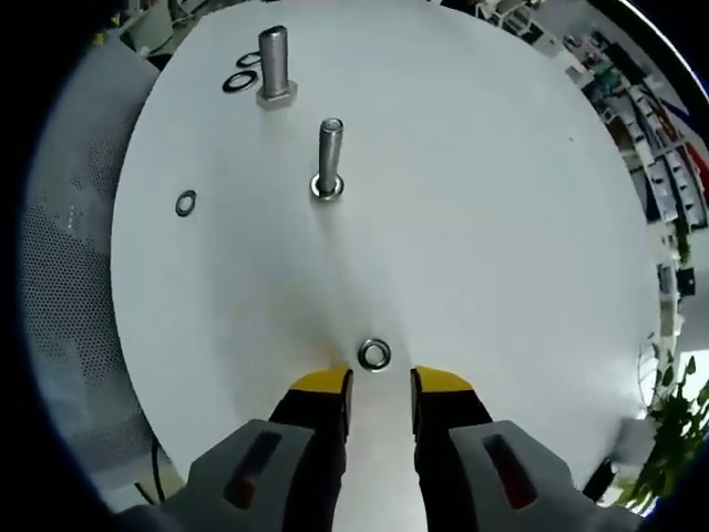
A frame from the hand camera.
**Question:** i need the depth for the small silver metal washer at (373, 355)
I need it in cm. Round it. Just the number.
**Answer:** 13

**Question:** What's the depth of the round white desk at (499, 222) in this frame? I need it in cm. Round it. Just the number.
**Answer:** 16

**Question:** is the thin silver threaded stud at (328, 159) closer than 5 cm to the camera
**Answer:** no

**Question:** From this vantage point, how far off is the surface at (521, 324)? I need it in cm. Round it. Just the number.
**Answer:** 15

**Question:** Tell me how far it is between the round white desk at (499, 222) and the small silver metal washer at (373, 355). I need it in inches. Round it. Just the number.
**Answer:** 5

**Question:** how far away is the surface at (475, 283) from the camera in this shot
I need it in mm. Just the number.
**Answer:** 150

